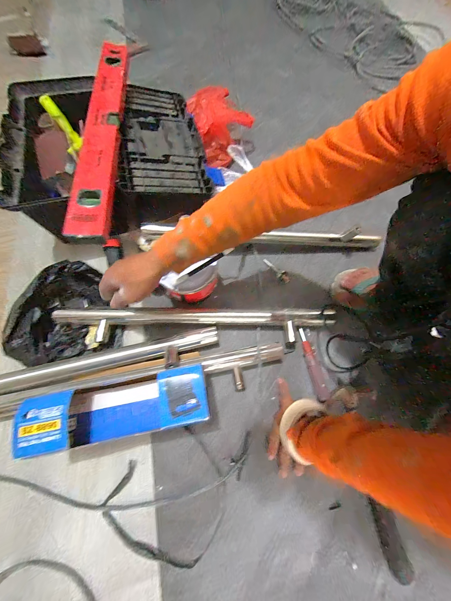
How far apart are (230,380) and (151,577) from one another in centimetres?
32.2

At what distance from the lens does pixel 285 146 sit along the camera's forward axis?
0.775 meters

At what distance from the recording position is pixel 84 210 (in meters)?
0.349

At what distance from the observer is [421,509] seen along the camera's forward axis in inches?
6.98

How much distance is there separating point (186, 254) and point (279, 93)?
0.891m

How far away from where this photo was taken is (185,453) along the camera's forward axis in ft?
1.275

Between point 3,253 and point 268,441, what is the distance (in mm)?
755

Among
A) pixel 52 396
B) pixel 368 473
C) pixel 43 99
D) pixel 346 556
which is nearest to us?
pixel 368 473

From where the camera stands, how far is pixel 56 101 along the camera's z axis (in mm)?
535

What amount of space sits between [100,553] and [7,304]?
1.723ft

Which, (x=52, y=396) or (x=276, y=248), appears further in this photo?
(x=276, y=248)

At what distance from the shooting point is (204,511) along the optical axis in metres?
0.362

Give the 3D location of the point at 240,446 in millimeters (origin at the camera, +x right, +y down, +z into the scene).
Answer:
(28, 282, 393)

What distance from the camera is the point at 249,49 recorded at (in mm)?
964

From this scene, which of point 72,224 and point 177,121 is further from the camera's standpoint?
point 177,121

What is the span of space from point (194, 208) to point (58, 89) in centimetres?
47.4

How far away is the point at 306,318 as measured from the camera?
0.450 m

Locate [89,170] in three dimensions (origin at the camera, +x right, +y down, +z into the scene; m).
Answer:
(-0.253, -0.243, 0.382)

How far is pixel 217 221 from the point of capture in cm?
28.3

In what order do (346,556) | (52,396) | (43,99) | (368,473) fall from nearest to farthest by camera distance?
(368,473) → (52,396) → (346,556) → (43,99)

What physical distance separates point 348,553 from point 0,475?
0.628m

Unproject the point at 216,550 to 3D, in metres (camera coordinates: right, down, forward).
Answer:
(-0.016, 0.426, 0.349)

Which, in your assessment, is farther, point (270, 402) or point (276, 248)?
point (276, 248)
